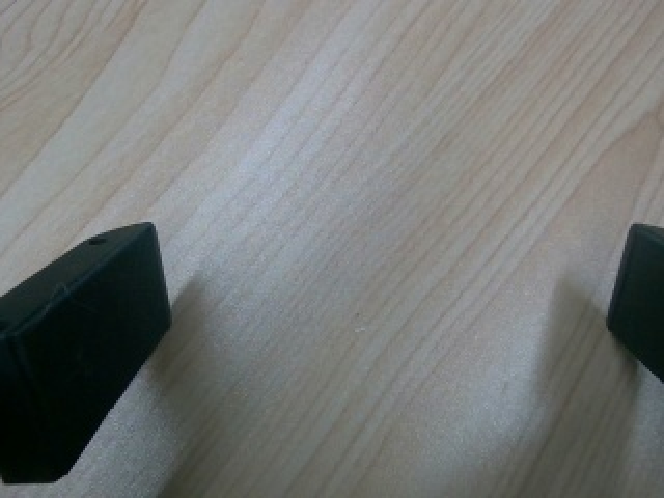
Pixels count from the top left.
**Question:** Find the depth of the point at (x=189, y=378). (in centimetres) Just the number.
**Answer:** 9.3

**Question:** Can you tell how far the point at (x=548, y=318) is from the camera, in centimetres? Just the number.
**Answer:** 9.4

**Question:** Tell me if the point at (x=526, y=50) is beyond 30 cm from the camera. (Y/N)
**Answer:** N.

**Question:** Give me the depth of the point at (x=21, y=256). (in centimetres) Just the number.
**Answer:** 10.5

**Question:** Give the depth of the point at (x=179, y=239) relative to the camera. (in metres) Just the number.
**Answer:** 0.105

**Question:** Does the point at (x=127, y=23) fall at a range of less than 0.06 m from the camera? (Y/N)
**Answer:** N.

